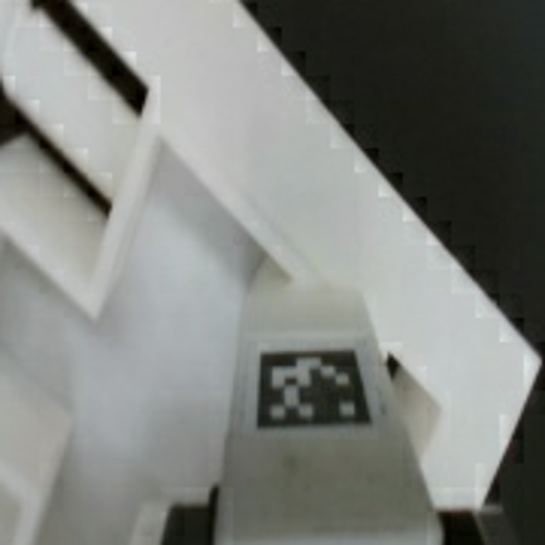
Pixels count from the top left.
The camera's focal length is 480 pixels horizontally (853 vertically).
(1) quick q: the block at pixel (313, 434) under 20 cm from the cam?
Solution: yes
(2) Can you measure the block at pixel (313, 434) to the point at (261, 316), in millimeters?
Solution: Roughly 28 mm.
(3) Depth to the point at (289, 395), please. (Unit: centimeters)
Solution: The point at (289, 395) sits about 8.2 cm away.
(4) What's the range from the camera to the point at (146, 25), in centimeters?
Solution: Its depth is about 11.3 cm.
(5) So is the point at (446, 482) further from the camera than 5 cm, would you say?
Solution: yes
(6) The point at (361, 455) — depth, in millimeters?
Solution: The camera is 72 mm from the point at (361, 455).
